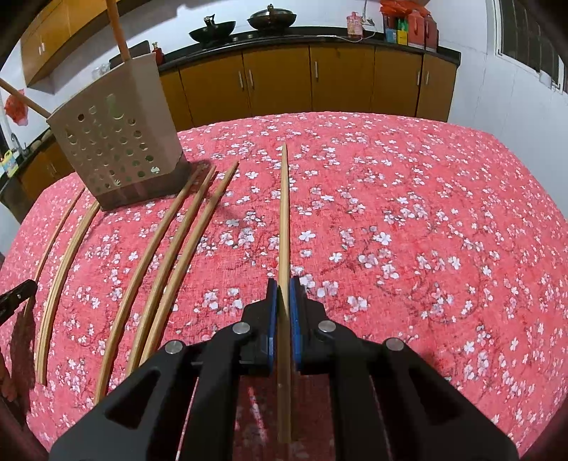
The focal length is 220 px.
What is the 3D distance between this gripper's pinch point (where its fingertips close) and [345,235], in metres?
0.058

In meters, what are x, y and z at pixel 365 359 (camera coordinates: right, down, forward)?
(0.030, 0.046, 0.065)

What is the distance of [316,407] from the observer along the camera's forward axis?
0.083m

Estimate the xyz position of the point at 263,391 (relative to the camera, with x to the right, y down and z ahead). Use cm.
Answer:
(-1.1, 8.4, 9.1)

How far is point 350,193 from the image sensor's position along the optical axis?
0.593 ft

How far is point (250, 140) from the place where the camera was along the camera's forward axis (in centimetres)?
25.8

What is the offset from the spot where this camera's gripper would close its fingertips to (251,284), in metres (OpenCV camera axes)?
(-0.021, -0.003, 0.004)

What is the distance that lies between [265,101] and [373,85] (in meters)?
0.705

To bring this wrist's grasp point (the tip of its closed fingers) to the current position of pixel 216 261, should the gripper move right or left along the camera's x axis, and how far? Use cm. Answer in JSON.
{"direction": "left", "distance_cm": 4.8}

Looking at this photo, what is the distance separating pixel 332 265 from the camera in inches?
5.38

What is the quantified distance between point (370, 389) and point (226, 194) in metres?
0.183

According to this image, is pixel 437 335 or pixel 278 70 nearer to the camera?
pixel 437 335

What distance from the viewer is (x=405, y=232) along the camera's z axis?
148 millimetres

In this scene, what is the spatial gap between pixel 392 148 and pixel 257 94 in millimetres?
1151

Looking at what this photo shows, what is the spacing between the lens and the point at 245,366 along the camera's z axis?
2.56 inches

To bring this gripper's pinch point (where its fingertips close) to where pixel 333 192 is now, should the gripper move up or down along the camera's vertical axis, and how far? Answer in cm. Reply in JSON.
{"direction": "up", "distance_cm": 6.9}

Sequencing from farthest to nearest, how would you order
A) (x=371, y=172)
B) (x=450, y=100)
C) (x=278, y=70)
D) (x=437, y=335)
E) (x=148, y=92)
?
1. (x=450, y=100)
2. (x=278, y=70)
3. (x=371, y=172)
4. (x=148, y=92)
5. (x=437, y=335)

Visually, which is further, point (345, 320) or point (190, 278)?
point (190, 278)

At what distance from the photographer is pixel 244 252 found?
0.149 meters

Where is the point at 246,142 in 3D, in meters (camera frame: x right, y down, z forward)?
(-0.046, -0.110, 0.256)

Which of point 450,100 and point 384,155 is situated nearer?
point 384,155

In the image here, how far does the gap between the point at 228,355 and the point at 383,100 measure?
158.4cm

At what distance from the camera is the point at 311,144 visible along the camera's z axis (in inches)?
9.49

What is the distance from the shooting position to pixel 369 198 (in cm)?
17.5

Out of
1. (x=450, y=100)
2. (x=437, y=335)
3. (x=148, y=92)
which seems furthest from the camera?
(x=450, y=100)

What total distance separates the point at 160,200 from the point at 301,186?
0.143 m

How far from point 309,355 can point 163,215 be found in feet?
0.583
